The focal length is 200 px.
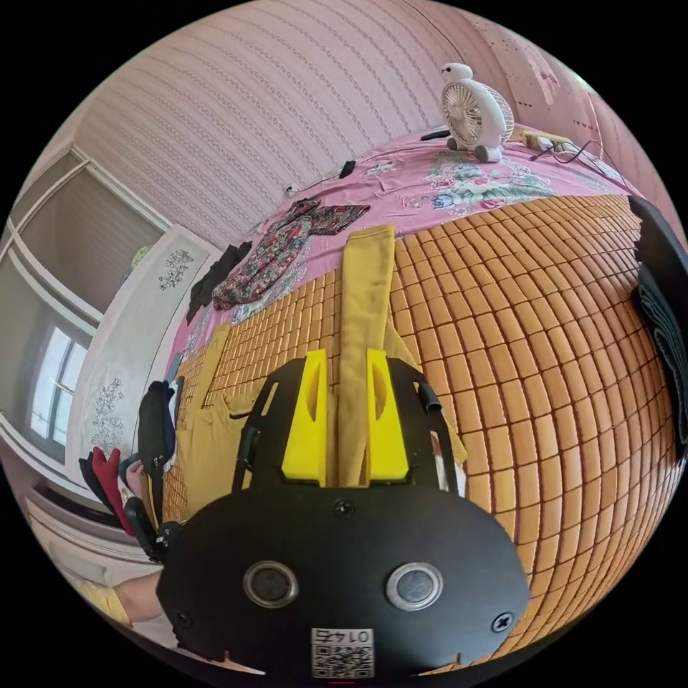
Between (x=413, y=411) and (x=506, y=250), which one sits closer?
(x=413, y=411)

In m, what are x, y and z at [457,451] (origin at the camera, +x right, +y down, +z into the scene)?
(0.093, 0.084, 0.140)

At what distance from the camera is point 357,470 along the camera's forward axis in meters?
0.177

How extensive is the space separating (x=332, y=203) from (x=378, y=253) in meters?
0.403

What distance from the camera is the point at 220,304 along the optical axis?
1.889ft

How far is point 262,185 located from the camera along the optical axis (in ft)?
3.045

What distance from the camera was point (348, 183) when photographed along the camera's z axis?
1.828 feet

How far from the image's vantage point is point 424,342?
0.199m

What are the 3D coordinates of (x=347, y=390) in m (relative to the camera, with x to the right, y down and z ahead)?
(0.002, 0.042, 0.217)

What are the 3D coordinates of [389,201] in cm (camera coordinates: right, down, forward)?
(9.6, -33.3, 36.8)

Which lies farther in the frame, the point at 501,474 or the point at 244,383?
the point at 244,383

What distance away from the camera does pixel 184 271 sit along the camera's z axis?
102.3cm

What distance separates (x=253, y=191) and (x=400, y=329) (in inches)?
54.35

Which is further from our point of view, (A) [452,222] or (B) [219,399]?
(B) [219,399]

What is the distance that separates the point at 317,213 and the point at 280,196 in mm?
811

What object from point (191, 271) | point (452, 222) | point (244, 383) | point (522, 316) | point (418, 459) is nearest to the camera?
point (418, 459)

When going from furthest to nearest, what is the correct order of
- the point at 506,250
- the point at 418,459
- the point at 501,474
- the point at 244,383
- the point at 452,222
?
the point at 244,383, the point at 452,222, the point at 506,250, the point at 501,474, the point at 418,459

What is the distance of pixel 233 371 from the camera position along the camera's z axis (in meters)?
0.395

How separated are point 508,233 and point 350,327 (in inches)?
9.98

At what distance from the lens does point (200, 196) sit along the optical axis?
2.916 feet

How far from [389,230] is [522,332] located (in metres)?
0.244

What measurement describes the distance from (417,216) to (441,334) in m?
0.246

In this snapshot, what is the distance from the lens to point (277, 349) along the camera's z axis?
0.331 m
